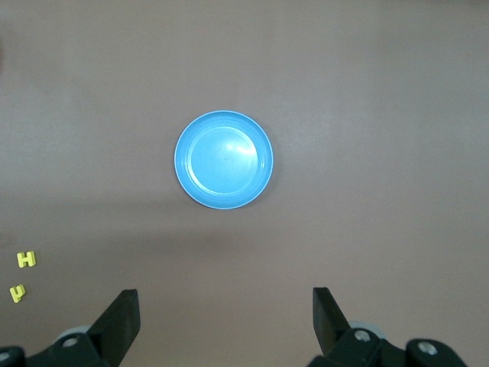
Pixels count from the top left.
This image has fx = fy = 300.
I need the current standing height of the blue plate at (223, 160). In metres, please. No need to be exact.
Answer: 0.02
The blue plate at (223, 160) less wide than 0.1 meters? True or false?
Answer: False.
